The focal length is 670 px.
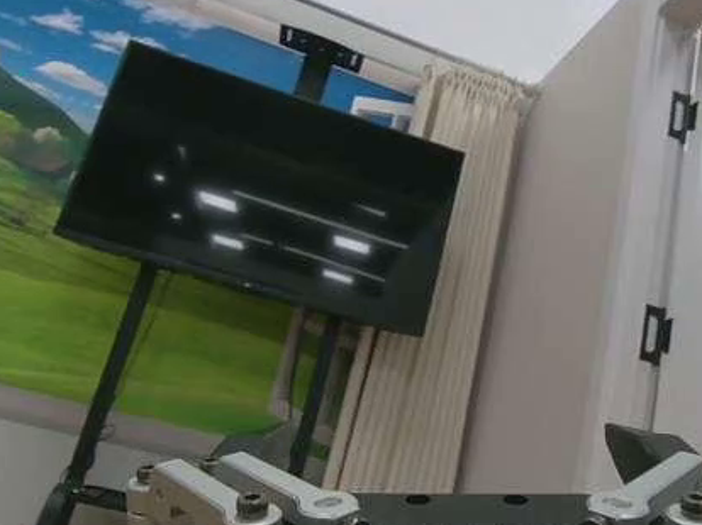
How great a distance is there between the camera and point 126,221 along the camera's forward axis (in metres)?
1.718

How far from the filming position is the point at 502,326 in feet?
6.276

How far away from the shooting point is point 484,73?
2.186 m

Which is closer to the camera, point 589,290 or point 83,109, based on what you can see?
point 589,290

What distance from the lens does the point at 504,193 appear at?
2086 mm

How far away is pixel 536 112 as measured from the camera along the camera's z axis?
2.193 meters

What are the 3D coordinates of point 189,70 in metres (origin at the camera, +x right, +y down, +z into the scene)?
(-0.426, -0.510, 1.832)

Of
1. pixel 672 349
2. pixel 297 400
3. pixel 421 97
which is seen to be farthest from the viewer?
pixel 421 97

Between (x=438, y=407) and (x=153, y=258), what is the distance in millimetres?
862

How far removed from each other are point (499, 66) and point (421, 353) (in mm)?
1111

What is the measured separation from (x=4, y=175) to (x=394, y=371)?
1203 mm

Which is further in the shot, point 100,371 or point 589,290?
point 100,371

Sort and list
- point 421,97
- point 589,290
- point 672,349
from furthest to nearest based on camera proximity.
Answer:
point 421,97, point 589,290, point 672,349

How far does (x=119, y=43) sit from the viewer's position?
2084mm

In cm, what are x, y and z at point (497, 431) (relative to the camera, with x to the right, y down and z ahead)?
(38.8, 44.8, 172.1)

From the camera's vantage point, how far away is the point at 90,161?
68.12 inches

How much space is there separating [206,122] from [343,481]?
3.334ft

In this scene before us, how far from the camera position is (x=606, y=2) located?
2.538 m

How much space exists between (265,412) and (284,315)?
11.15 inches

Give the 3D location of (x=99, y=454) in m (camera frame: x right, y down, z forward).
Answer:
(-0.661, 0.510, 1.808)

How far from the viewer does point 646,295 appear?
137.6 centimetres

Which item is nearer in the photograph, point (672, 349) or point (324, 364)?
point (672, 349)

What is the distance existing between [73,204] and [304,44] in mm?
791
